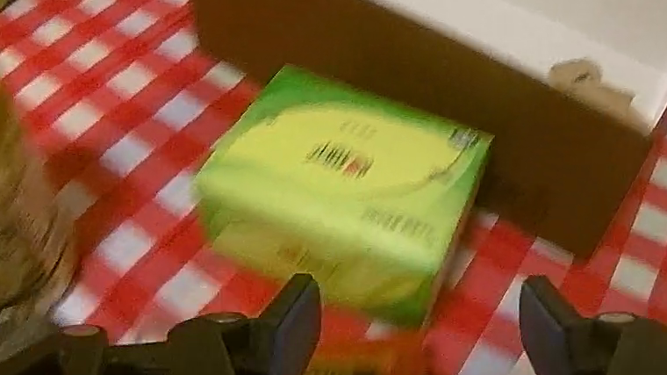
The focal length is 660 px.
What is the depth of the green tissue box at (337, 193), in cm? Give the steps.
Actual size ~ 13.0 cm
Endpoints: (214, 150), (456, 235)
Apparent size = sqrt((456 - 214)**2 + (235 - 150)**2) = 256 px
Depth = focal length * actual size / apparent size = 660 * 13.0 / 256 = 33.5 cm
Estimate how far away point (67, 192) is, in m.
0.383
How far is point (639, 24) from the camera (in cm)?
54.9
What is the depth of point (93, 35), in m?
0.496
